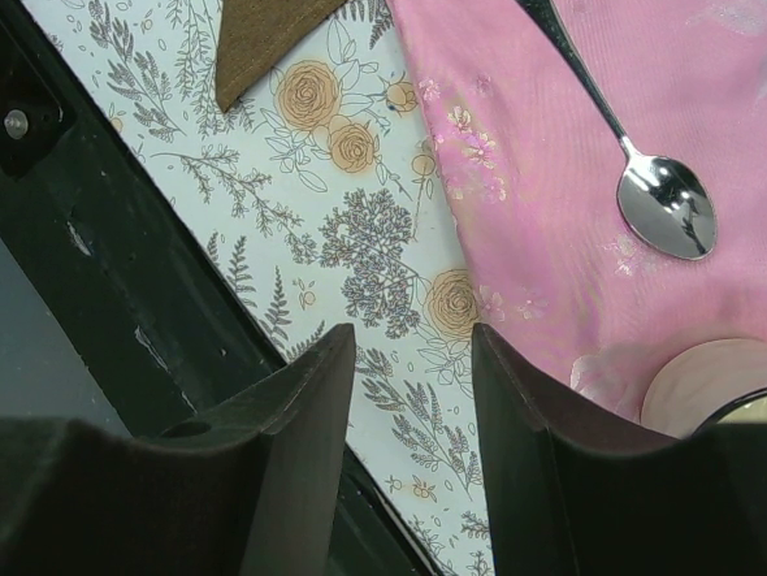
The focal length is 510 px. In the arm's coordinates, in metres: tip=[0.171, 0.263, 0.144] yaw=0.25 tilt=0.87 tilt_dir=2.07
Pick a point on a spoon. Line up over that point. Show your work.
Spoon: pixel (611, 122)
Spot straight below the gripper: (474, 300)
Gap right in the image ≈ 0.063 m
Gap up in the image ≈ 0.087 m
Image right, in the arm's axes = (cos(yaw), sin(yaw)) = (cos(0.25), sin(0.25)) = (0.969, 0.247)
Image up, in the arm's axes = (-sin(yaw), cos(yaw)) = (-0.247, 0.969)
Move = gap right · image right + gap up · image up = 0.063 · (0.969, 0.247) + 0.087 · (-0.247, 0.969) = (0.040, 0.100) m
New position = tip + move = (0.171, 0.263) + (0.040, 0.100) = (0.211, 0.363) m
Distance to move = √(0.040² + 0.100²) = 0.108 m
Lined up to begin with (within 0.02 m)? 0.108 ≥ 0.02, so no
